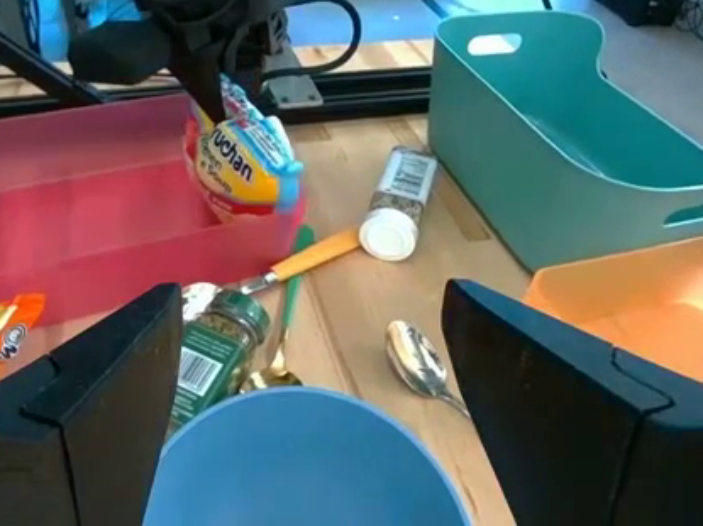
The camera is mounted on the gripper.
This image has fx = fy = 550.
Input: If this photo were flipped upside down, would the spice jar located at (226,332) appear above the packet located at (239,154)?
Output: yes
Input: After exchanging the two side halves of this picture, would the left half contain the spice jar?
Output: no
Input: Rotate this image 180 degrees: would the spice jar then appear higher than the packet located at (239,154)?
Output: yes
